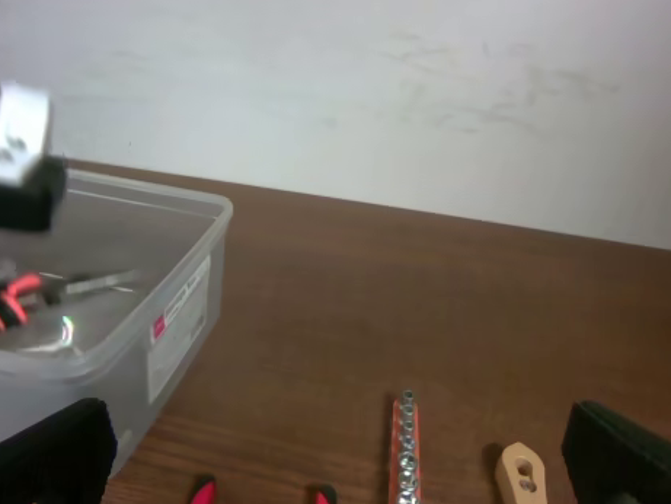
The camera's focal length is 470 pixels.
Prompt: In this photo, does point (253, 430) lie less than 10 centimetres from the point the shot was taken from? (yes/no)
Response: No.

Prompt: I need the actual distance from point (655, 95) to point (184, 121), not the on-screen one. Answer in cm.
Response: ~56.3 centimetres.

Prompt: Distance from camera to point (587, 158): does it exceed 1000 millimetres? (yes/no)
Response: No.

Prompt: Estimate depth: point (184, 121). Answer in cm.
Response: ~61.1 centimetres.

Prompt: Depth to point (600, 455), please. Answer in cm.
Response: ~8.3 centimetres.

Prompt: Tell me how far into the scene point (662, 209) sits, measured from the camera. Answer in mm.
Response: ~583 millimetres.

